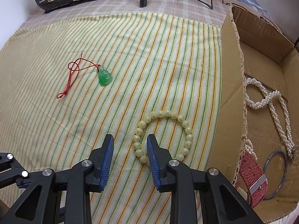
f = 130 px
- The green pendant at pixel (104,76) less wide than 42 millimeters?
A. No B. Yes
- B. Yes
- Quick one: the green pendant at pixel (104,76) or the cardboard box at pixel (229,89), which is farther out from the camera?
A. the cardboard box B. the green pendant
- B. the green pendant
